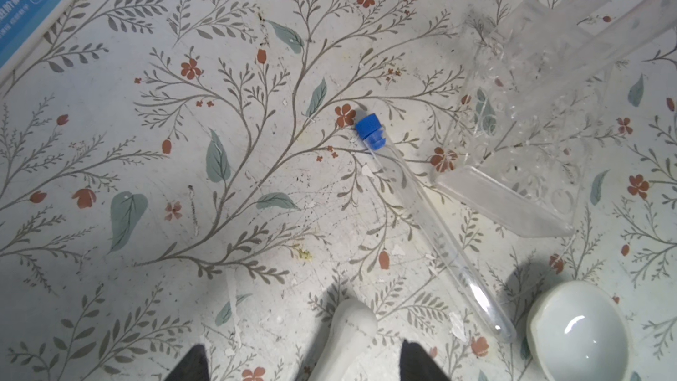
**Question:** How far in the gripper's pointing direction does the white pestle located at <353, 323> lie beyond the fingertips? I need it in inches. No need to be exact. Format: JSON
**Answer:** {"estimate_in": 2}

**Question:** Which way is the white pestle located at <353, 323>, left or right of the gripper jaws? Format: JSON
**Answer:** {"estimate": "right"}

